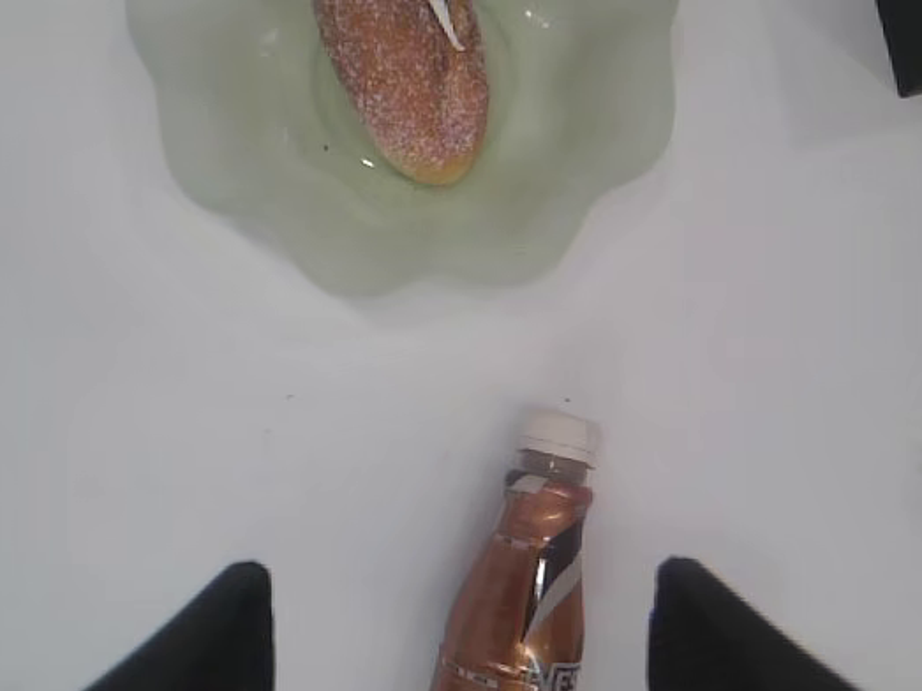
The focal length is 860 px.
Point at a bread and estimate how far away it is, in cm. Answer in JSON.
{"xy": [402, 80], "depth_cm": 33.9}
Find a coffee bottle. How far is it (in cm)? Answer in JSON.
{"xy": [519, 660], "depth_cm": 33.4}
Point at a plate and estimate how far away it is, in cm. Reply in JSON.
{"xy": [587, 141], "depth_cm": 36.7}
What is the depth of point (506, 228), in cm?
37.6
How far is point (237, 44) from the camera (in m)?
0.378
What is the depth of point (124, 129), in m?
0.396
